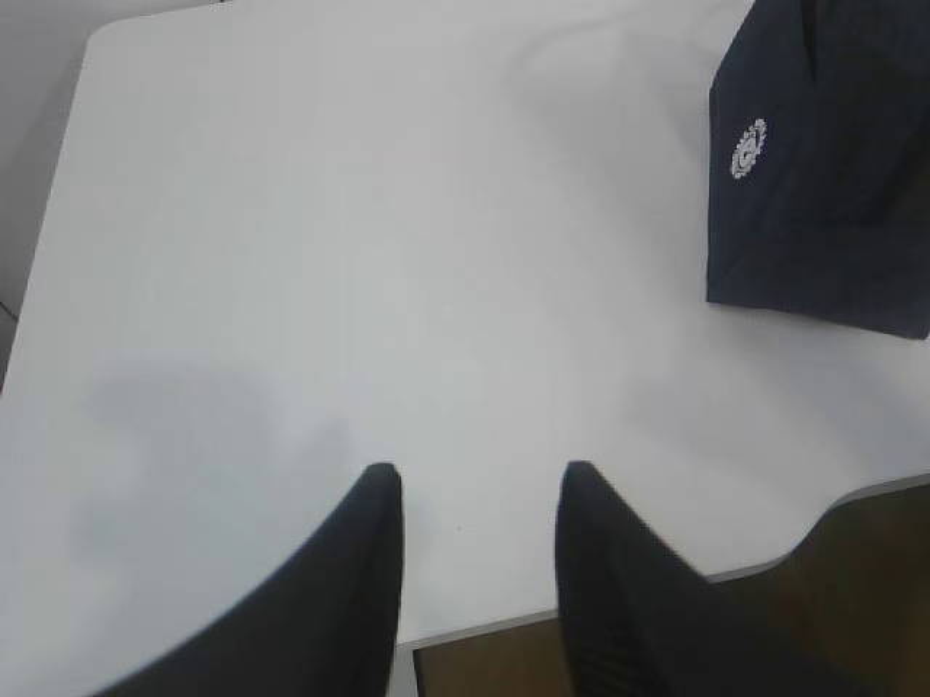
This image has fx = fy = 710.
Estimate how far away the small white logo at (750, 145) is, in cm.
41.0
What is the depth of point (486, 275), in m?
0.455
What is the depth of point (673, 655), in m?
0.067
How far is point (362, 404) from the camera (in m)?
0.401
